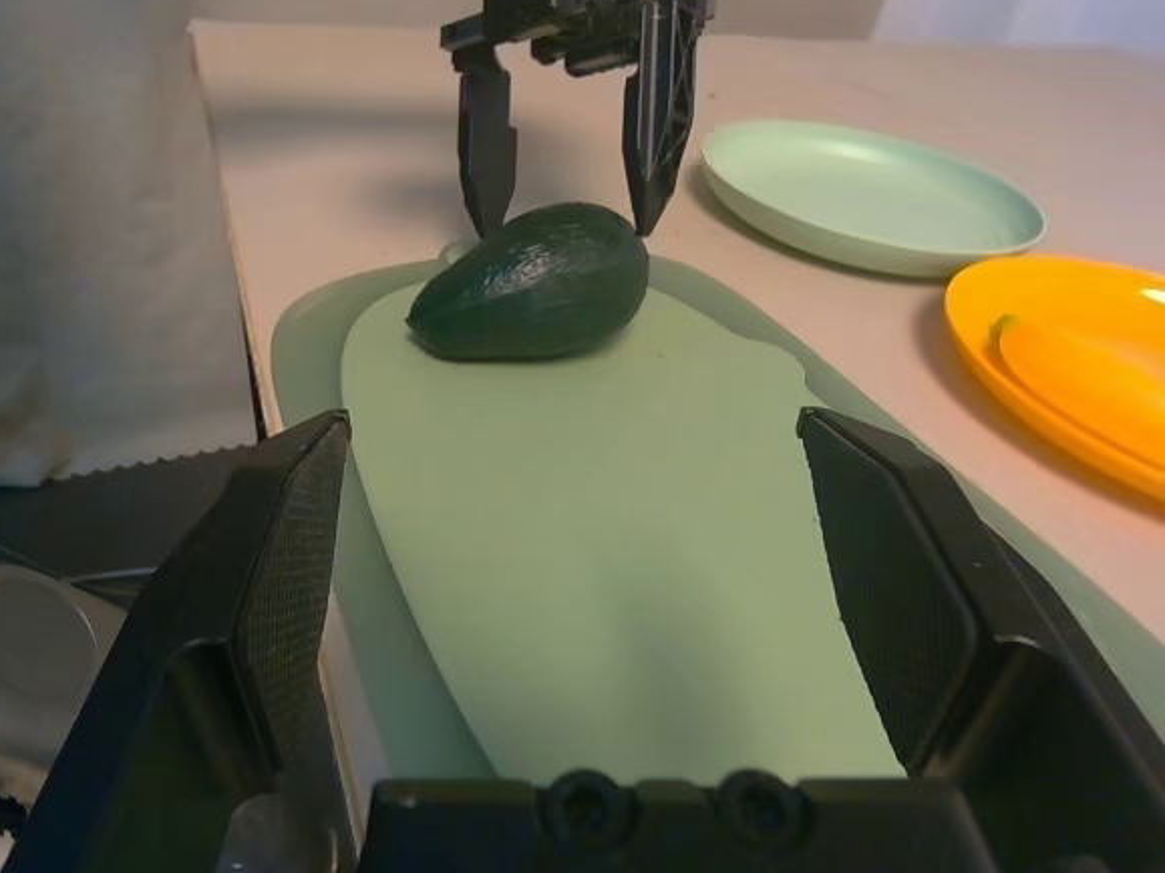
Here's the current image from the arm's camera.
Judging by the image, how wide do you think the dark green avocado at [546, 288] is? Somewhere near 5.4 cm.
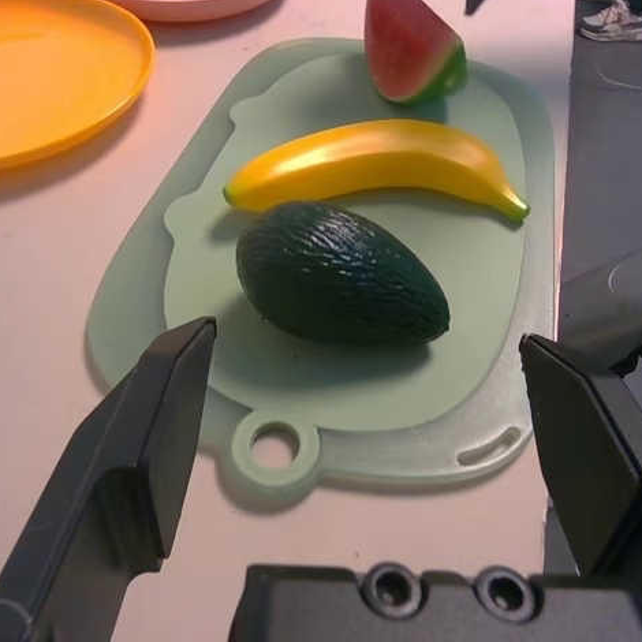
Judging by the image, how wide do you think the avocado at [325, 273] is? Somewhere near 5.4 cm.
